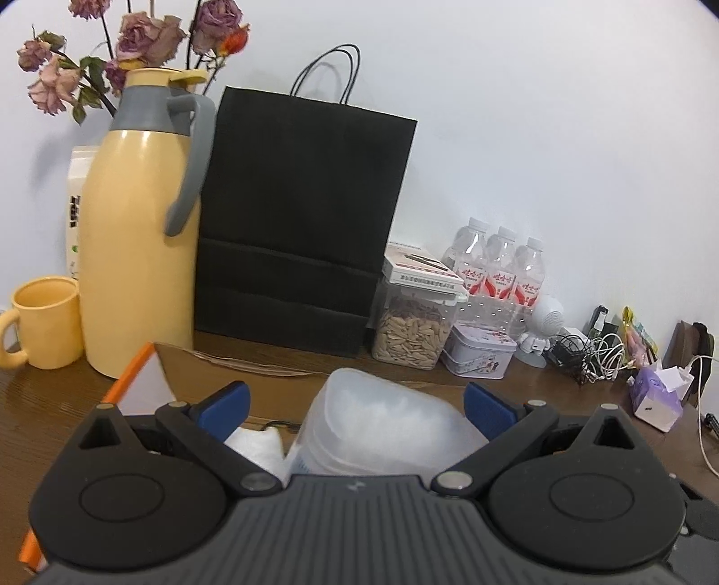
> Depth of the point at (329, 47) from the viewer?
(A) 109 millimeters (B) 411 millimeters (C) 212 millimeters (D) 797 millimeters
B
> Which is closer: the point at (252, 168), the point at (286, 534)?
(A) the point at (286, 534) (B) the point at (252, 168)
A
> farther from camera: the point at (154, 375) or the point at (256, 297)?
(A) the point at (154, 375) (B) the point at (256, 297)
B
> What depth would a depth sensor at the camera report for the point at (580, 226)?
(A) 564 millimeters (B) 287 millimeters
A
> Compute the depth of the point at (600, 336) in camera coordinates.
(A) 604 millimeters (B) 96 millimeters (C) 178 millimeters (D) 328 millimeters
A
> Find the real distance, not the image one, between the point at (256, 297) and the point at (329, 47).
(A) 616 millimeters (B) 399 millimeters
B
